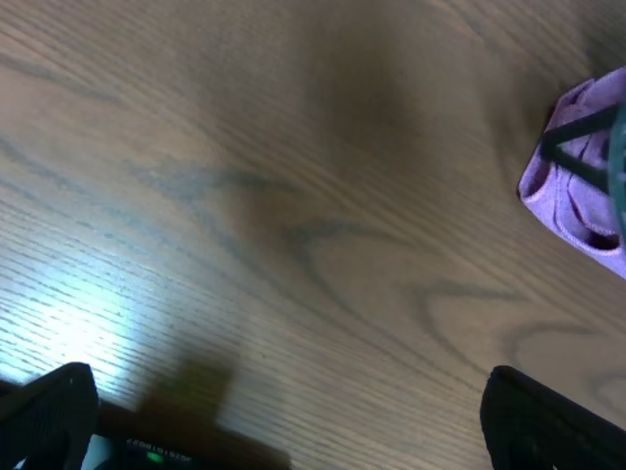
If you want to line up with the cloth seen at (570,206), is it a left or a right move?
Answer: Right.
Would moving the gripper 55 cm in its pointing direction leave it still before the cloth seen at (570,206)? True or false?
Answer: False.
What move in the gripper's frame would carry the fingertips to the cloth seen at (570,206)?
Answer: Right 23.2 cm, down 5.7 cm, forward 24.6 cm.
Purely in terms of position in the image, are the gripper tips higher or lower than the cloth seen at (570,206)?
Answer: Lower.
